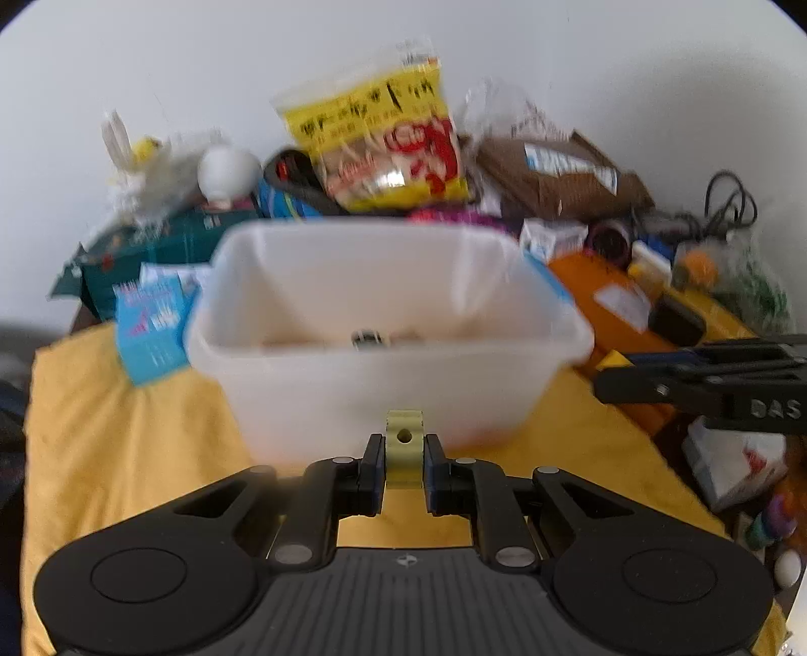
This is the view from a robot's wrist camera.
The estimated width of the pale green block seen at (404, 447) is 1.3 centimetres.
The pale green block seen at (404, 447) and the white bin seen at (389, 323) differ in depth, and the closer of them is the pale green block.
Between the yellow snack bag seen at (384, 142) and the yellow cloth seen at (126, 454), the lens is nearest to the yellow cloth.
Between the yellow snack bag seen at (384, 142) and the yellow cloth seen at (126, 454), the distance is 49.0 centimetres.
